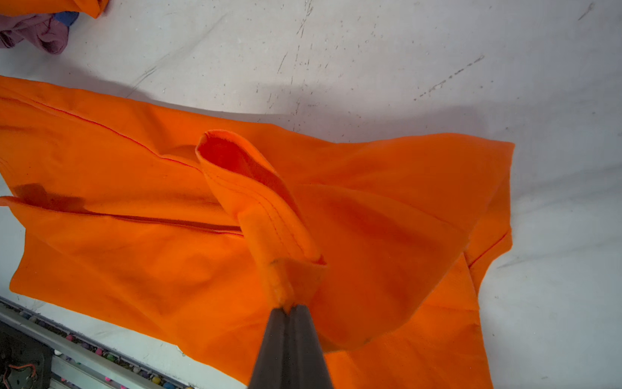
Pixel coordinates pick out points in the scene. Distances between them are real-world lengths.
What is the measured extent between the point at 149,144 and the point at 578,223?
0.360 meters

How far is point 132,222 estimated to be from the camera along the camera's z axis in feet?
0.850

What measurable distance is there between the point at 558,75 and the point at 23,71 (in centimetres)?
61.6

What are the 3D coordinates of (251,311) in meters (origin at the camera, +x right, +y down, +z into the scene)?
(-0.056, 0.100, 0.238)

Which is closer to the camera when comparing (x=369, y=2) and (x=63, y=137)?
(x=369, y=2)

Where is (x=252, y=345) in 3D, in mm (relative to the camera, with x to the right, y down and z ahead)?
(-56, 132, 245)

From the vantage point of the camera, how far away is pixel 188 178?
253 mm

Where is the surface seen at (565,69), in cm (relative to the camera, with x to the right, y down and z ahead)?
(17.5, -8.1, 18.8)

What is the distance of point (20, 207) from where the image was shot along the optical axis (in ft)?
0.873

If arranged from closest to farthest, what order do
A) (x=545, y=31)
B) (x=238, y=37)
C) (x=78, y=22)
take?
(x=545, y=31) → (x=238, y=37) → (x=78, y=22)

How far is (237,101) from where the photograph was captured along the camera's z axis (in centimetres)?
24.5

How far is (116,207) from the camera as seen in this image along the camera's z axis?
0.262m

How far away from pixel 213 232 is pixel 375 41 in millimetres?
219

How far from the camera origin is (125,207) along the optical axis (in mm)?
259

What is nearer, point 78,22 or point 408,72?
point 408,72

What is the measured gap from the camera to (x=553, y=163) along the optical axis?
0.633 ft

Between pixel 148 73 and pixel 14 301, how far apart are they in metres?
0.388

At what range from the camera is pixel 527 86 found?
0.634ft

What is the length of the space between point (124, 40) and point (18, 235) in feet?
1.031

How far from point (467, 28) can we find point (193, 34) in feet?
0.838

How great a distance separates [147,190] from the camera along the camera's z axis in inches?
10.25

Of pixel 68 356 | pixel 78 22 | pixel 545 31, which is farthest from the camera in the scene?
pixel 68 356

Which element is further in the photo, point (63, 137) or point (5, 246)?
point (5, 246)
